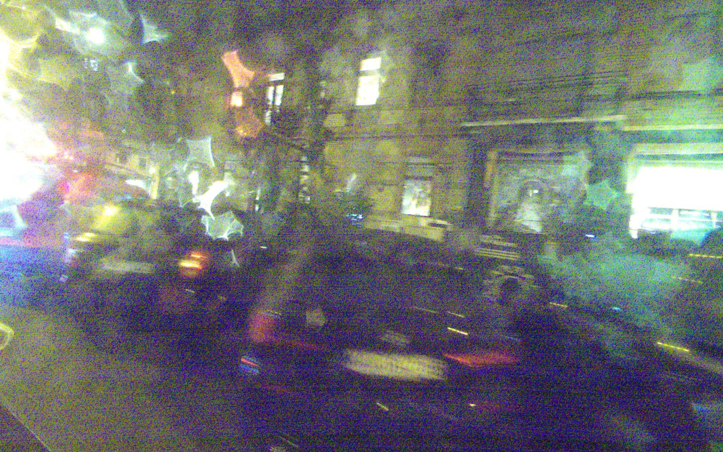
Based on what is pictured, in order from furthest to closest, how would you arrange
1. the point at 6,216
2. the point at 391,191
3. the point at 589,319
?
the point at 391,191 → the point at 6,216 → the point at 589,319

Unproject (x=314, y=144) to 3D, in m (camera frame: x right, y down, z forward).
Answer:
(-1.35, -2.47, 10.40)

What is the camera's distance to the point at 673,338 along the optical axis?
2.23 meters

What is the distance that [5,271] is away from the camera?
503 cm

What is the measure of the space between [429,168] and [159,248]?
399 inches

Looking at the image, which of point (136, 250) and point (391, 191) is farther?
point (391, 191)

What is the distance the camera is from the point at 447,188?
11.7 m

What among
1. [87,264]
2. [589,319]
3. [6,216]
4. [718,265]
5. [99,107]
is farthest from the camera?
[99,107]

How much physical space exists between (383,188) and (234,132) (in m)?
7.21

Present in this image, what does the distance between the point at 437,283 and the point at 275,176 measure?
1144 centimetres

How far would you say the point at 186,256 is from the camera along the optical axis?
3.91 m

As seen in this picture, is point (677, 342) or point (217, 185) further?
point (217, 185)

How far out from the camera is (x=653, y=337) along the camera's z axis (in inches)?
90.1

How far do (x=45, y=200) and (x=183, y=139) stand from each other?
953 centimetres

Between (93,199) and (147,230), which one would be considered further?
(93,199)

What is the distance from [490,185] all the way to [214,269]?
8.64 meters

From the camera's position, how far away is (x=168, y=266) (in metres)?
3.86

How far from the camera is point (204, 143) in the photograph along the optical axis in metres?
18.2

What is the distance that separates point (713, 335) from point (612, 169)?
876 cm

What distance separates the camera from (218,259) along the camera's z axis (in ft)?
13.7

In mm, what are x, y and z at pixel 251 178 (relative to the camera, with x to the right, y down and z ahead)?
(-4878, -2413, 16244)

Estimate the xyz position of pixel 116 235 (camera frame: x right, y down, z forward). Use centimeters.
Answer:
(-257, 0, 387)

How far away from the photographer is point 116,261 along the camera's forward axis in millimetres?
3875
